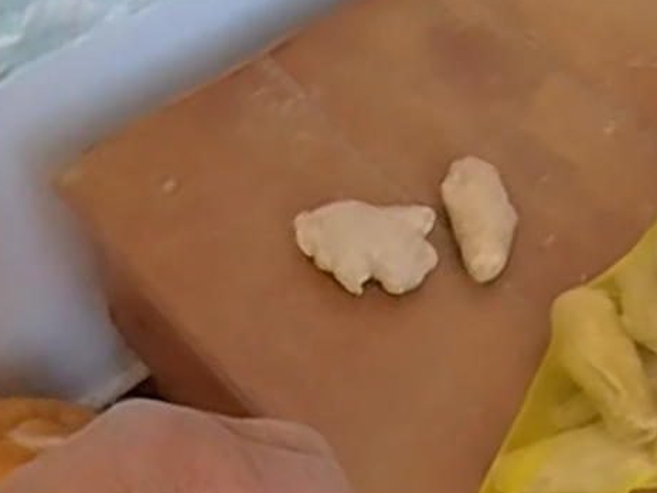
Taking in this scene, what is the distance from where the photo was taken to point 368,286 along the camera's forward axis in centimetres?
46.2

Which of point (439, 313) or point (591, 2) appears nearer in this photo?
point (439, 313)

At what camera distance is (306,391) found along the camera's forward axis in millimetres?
445

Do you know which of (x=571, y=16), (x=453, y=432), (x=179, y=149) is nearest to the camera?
(x=453, y=432)

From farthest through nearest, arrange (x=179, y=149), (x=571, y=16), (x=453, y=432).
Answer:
(x=571, y=16)
(x=179, y=149)
(x=453, y=432)

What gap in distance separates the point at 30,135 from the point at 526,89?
0.236 meters

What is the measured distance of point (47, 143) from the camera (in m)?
0.547

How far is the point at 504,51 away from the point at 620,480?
0.241 m

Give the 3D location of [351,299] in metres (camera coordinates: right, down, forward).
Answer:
(0.010, 0.022, 0.464)

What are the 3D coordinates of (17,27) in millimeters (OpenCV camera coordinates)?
(-133, -94, 491)

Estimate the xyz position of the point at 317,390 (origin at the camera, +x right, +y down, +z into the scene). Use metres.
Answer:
(-0.004, 0.056, 0.445)

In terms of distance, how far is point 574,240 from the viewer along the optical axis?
1.599 feet

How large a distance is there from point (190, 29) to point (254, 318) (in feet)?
0.578

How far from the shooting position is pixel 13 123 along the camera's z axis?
52.8 cm

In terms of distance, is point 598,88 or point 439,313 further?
point 598,88

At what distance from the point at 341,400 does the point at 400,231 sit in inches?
2.83

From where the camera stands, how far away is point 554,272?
47.7 cm

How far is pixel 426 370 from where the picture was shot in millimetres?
454

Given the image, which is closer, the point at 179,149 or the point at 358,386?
the point at 358,386

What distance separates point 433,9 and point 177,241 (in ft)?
0.617

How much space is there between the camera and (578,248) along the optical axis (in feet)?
1.594

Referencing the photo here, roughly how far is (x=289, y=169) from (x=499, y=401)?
0.139 meters

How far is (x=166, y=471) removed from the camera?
0.820 ft
